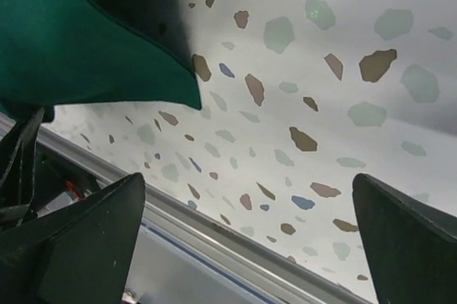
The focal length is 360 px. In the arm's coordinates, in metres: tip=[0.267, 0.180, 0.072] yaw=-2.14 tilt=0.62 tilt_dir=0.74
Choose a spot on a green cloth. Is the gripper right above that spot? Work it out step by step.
Green cloth: at (32, 36)
Where the gripper would land: (320, 105)
Error right in the image ≈ -0.137 m
Error up in the image ≈ 0.028 m
Image right, in the arm's axes = (cos(yaw), sin(yaw)) = (cos(-2.14), sin(-2.14)) = (-0.539, -0.842)
Image up, in the arm's axes = (-sin(yaw), cos(yaw)) = (0.842, -0.539)
Move = error right × image right + error up × image up = -0.137 × (-0.539, -0.842) + 0.028 × (0.842, -0.539) = (0.097, 0.100) m
New position = tip + move = (0.267, 0.180) + (0.097, 0.100) = (0.364, 0.280) m
Distance to move = √(0.097² + 0.100²) = 0.139 m
Lined up (within 0.02 m)? 0.139 ≥ 0.02, so no
